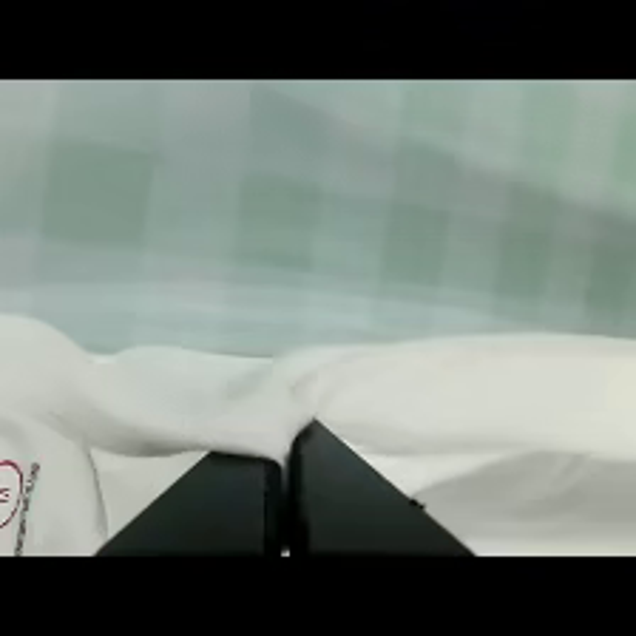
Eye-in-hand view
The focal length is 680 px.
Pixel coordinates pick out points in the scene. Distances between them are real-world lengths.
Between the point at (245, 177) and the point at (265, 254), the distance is 3 centimetres.
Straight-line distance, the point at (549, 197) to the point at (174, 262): 22 centimetres.
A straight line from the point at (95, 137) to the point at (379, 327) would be 16 centimetres long.
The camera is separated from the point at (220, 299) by 29 centimetres.
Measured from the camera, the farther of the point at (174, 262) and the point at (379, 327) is the point at (379, 327).
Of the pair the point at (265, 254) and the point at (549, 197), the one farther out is the point at (549, 197).
